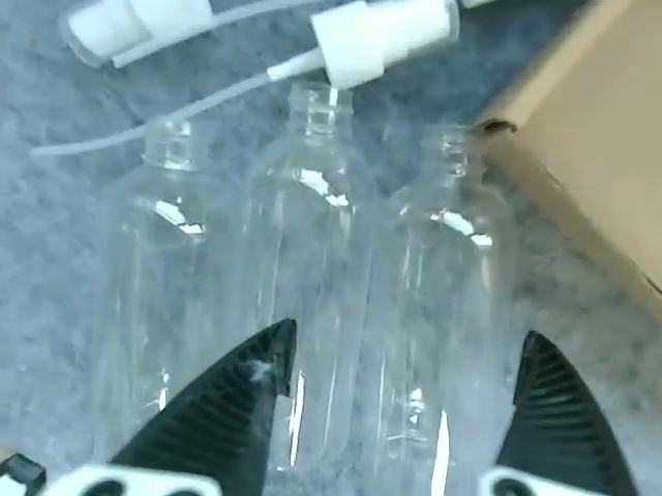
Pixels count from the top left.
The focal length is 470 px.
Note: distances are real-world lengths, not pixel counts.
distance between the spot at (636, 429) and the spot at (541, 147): 10.6 cm
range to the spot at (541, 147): 15.1 cm
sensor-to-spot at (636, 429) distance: 16.6 cm
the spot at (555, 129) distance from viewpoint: 15.0 cm
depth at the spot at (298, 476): 17.7 cm
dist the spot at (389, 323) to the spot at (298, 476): 7.0 cm
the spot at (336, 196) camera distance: 16.0 cm
